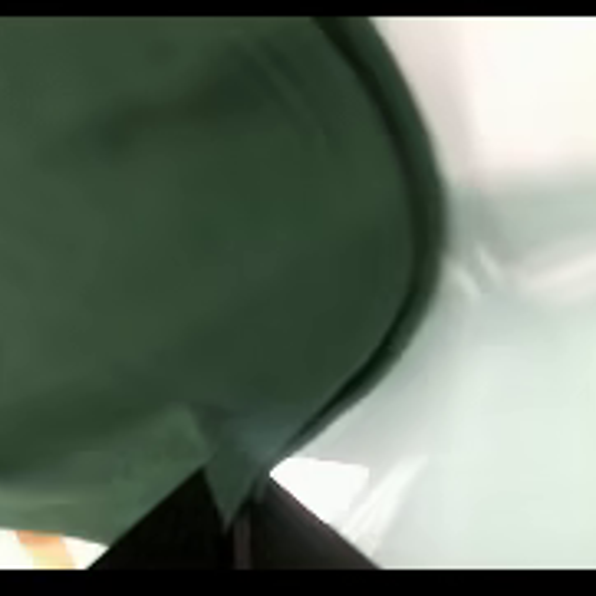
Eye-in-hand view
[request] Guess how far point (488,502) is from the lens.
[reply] approx. 203 mm
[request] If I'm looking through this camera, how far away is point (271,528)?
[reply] approx. 147 mm
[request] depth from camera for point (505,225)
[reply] approx. 172 mm
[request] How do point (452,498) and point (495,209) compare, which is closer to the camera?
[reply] point (495,209)
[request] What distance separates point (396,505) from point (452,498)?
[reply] approx. 19 mm
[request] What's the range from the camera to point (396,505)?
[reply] approx. 220 mm
